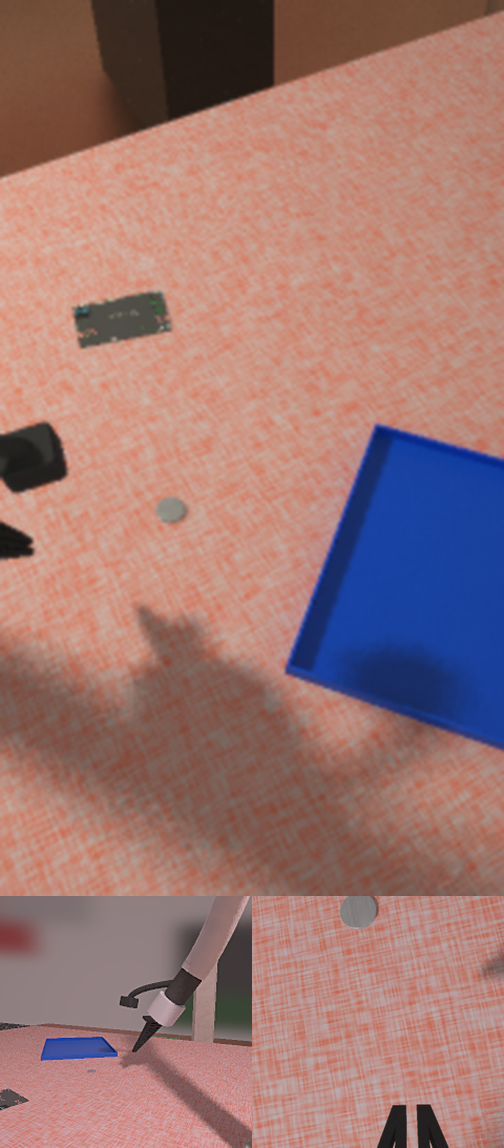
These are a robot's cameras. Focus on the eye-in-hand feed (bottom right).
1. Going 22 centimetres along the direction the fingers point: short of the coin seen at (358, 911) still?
no
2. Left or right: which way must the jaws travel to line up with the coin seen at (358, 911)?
left
